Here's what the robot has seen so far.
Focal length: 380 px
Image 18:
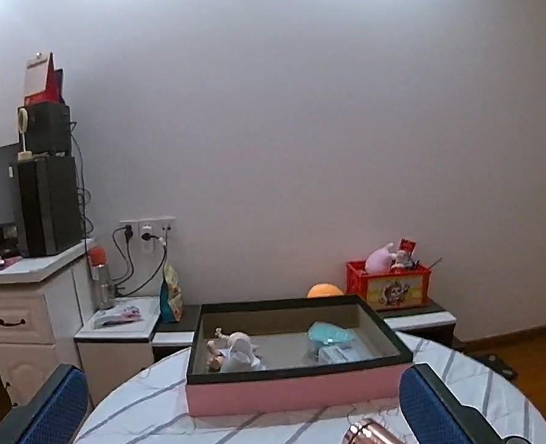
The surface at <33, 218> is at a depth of 1.16 m.
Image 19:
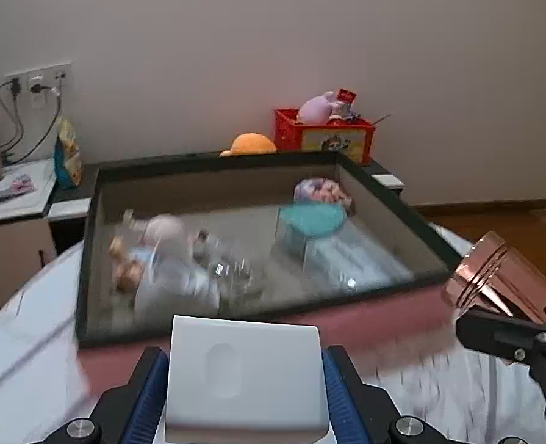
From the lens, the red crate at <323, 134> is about 1.27 m away.
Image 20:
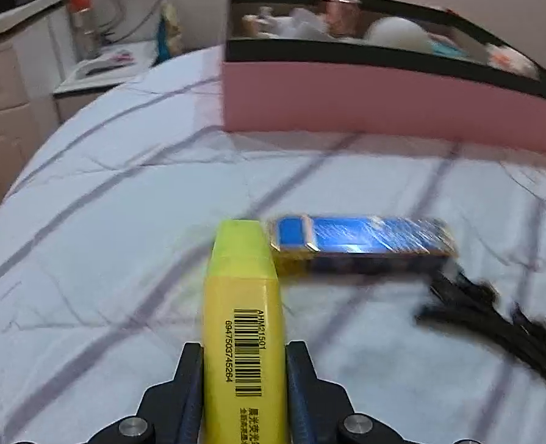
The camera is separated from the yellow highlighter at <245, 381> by 0.10 m.
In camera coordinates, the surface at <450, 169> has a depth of 0.21 m.
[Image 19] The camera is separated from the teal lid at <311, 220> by 0.34 m.
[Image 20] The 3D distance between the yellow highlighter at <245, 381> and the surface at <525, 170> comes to 0.24 m.
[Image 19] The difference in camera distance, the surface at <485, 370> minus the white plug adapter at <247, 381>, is 0.14 m.
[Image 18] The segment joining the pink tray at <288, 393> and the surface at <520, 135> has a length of 1.93 m.
